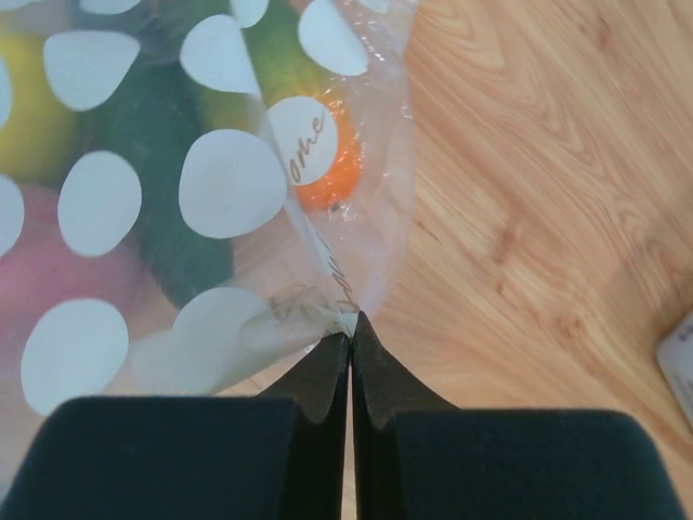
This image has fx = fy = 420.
Of the two, the spot at pixel (327,341) and the spot at pixel (655,261), which is closest to the camera?
[1] the spot at pixel (327,341)
[2] the spot at pixel (655,261)
Answer: [1]
Tell me the distance from the camera to the spot at pixel (144,248).
[1] 0.162 m
[2] 0.083 m
Answer: [1]
Hey, which is nearer the camera, the spot at pixel (381,50) or the spot at pixel (181,283)?
[1] the spot at pixel (381,50)
[2] the spot at pixel (181,283)
Answer: [2]
